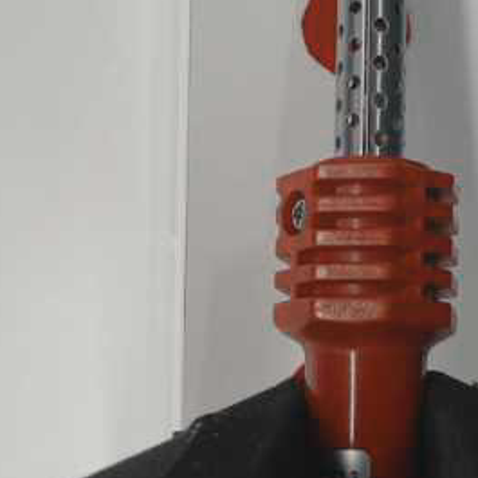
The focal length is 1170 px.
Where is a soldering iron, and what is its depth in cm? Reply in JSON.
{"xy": [358, 350], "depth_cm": 15.0}
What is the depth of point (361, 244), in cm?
14.7
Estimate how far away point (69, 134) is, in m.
0.197
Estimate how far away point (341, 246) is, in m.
0.148
